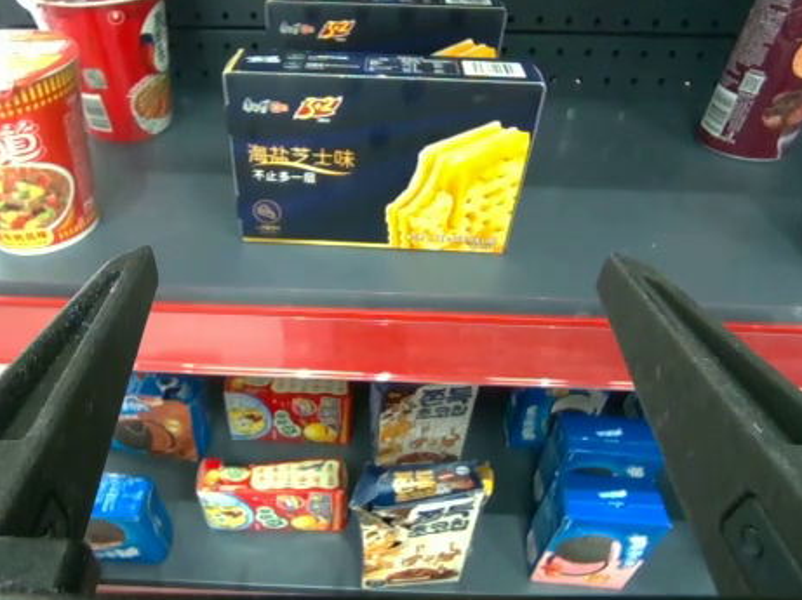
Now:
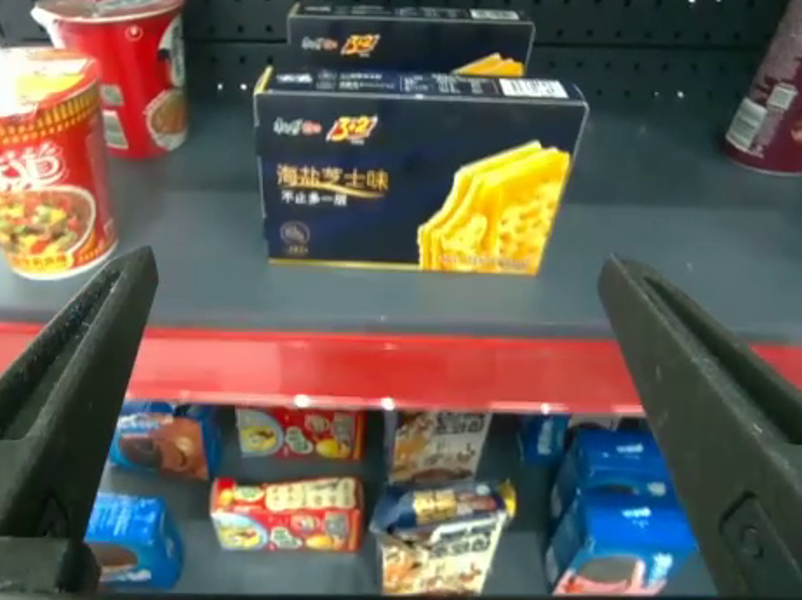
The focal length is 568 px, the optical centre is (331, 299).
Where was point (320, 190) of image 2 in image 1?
[290, 168]
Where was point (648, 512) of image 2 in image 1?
[624, 493]
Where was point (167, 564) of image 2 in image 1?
[155, 541]
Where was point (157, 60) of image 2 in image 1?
[140, 44]
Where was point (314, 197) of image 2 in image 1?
[284, 175]
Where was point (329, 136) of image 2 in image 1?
[296, 115]
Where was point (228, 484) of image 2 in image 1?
[215, 464]
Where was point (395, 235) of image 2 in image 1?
[364, 213]
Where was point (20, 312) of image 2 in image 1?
[2, 285]
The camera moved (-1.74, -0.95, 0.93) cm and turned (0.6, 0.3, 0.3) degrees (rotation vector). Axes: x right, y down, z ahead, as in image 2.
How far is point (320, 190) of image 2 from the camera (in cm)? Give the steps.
Match in image 1: (290, 168)
Lens distortion: small
Corrected for the turn = (290, 168) rotated by (-0.6, -0.3, -0.3) degrees = (286, 174)
Shift in x = 286 - 320 = -34 px
Pixels from centre = 286 - 331 = -45 px
Depth = (focal length * move right - pixels from centre * move ahead) / shift = (568 * (-1.74) - (-45) * 0.93) / (-34) = (-988.32 - (-41.85)) / (-34) = -946.47 / (-34) = 27.8 cm
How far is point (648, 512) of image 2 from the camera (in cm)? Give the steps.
Match in image 1: (624, 493)
Lens distortion: small
Corrected for the turn = (624, 493) rotated by (-0.6, -0.3, -0.3) degrees = (622, 498)
Shift in x = 622 - 648 = -26 px
Pixels from centre = 622 - 331 = 291 px
Depth = (focal length * move right - pixels from centre * move ahead) / shift = (568 * (-1.74) - 291 * 0.93) / (-26) = (-988.32 - 270.63) / (-26) = -1258.95 / (-26) = 48.4 cm
